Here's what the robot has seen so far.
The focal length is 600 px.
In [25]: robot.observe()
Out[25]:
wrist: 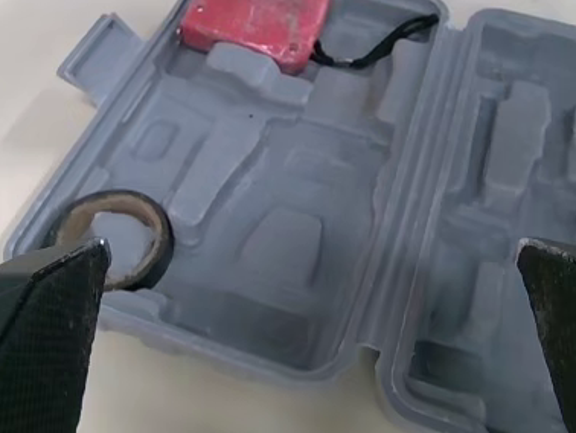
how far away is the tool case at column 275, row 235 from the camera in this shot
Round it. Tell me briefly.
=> Around 0.22 metres.
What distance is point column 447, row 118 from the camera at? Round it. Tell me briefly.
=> Roughly 0.25 metres from the viewpoint.
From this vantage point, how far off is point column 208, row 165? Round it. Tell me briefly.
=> Depth: 0.24 metres.
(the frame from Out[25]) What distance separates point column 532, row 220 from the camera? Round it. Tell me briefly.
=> 0.23 metres.
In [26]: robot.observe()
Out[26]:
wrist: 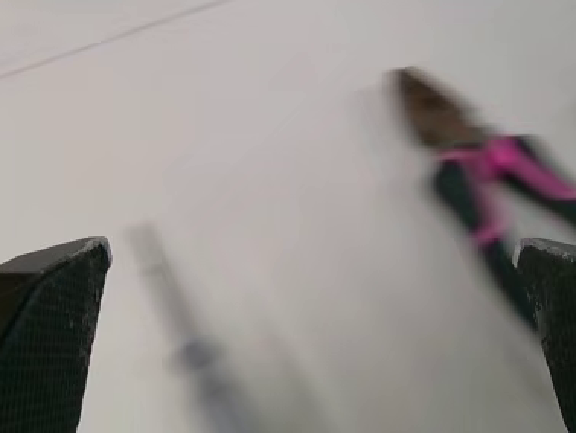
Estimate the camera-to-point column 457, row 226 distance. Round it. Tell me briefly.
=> 0.23 metres from the camera.
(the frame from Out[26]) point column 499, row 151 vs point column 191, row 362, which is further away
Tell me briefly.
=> Probably point column 499, row 151.
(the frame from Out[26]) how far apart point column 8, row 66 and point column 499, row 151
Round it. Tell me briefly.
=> Estimated: 0.25 metres.
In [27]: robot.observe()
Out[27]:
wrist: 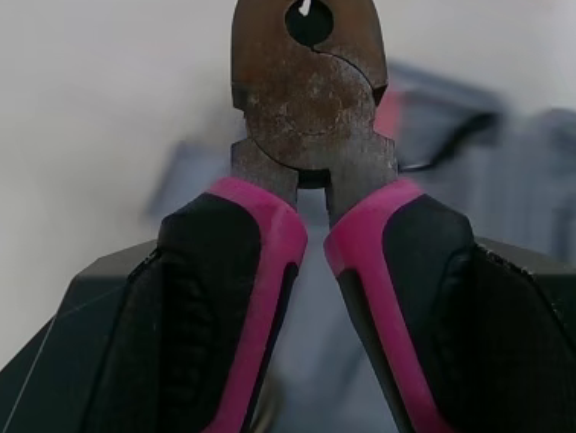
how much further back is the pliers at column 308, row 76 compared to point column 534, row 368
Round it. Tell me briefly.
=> Looks like 0.04 metres.
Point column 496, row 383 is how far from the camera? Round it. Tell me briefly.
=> It's about 0.08 metres away.
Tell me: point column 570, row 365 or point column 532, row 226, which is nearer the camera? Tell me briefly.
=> Point column 570, row 365.
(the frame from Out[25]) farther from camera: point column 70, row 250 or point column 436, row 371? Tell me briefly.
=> It's point column 436, row 371.
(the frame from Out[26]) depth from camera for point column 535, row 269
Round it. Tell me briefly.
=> I'd estimate 0.10 metres.
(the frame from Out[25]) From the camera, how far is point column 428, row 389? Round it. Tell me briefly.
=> Depth: 0.18 metres.
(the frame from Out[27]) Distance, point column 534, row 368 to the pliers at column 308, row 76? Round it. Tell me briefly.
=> I get 0.06 metres.
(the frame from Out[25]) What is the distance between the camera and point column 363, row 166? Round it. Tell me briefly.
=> 0.24 metres.
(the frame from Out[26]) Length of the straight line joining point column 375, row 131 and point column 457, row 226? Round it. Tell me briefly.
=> Roughly 0.06 metres in a straight line.
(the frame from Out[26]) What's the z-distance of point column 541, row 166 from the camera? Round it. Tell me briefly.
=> I'd estimate 0.24 metres.
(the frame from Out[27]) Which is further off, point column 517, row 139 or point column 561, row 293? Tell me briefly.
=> point column 517, row 139
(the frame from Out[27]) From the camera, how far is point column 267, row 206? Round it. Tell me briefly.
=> Somewhere near 0.09 metres.
